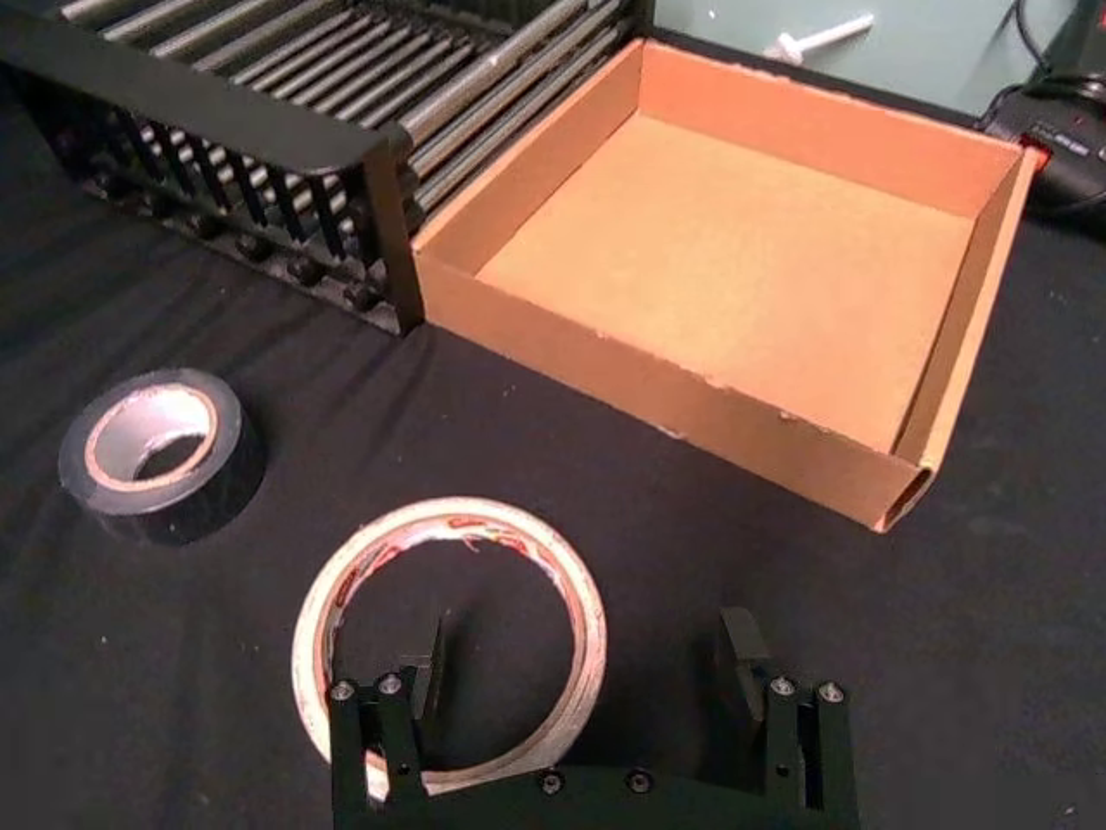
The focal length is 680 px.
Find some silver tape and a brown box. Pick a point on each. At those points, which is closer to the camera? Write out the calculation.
Silver tape: pixel (235, 466), depth ≈ 22.2 cm
Brown box: pixel (726, 261), depth ≈ 31.3 cm
Compare the depths: 22.2 < 31.3
Closer: silver tape
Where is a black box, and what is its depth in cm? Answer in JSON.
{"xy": [208, 95], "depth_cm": 23.7}
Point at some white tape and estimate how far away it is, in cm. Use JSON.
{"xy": [451, 517], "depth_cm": 22.9}
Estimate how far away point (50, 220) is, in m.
0.335
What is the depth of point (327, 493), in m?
0.241
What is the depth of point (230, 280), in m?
0.308
